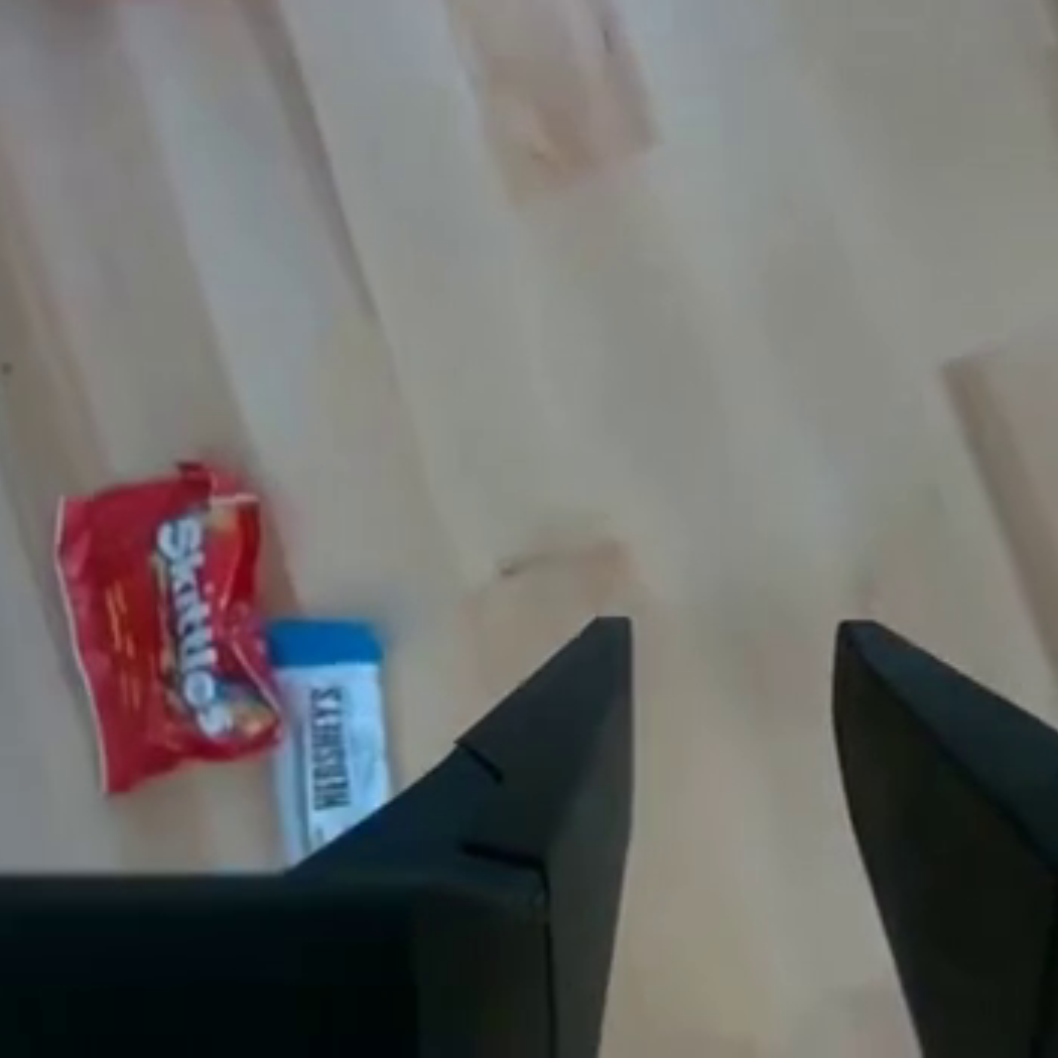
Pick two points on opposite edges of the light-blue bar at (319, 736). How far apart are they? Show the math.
Physical size ~ 2.7 cm
Endpoints: (282, 739), (385, 733)
Apparent size = sqrt((385 - 282)**2 + (739 - 733)**2) = 103 px
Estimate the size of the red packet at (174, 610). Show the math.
Physical size ~ 7.8 cm
Endpoints: (143, 478), (210, 761)
Apparent size = sqrt((210 - 143)**2 + (761 - 478)**2) = 291 px
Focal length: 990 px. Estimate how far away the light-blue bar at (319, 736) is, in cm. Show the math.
Distance from the camera = focal length * physical size / apparent size = 990 * 2.7 / 103 = 26.0 cm
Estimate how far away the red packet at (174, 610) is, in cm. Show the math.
Distance from the camera = focal length * physical size / apparent size = 990 * 7.8 / 291 = 26.5 cm
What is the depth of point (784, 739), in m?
0.24
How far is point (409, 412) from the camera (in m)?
0.26
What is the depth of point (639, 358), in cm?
25.0
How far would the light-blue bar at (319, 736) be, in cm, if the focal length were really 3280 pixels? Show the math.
Distance from the camera = focal length * physical size / apparent size = 3280 * 2.7 / 103 = 86.0 cm
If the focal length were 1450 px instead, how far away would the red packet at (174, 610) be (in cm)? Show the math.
Distance from the camera = focal length * physical size / apparent size = 1450 * 7.8 / 291 = 38.9 cm
